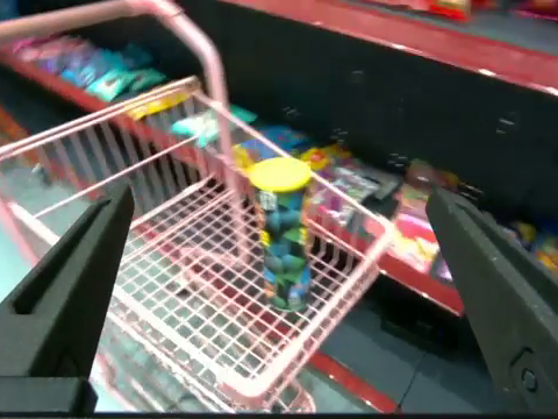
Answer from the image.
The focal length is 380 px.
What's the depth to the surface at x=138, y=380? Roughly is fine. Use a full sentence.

The z-distance from the camera to the surface at x=138, y=380 is 988 millimetres.

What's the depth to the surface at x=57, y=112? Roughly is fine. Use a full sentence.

The z-distance from the camera to the surface at x=57, y=112 is 1852 millimetres.

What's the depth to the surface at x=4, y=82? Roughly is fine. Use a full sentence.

The z-distance from the camera to the surface at x=4, y=82 is 2019 millimetres.

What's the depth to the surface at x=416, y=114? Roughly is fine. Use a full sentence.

The z-distance from the camera to the surface at x=416, y=114 is 889 millimetres.

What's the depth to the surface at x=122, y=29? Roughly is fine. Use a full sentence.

The z-distance from the camera to the surface at x=122, y=29 is 1255 millimetres.

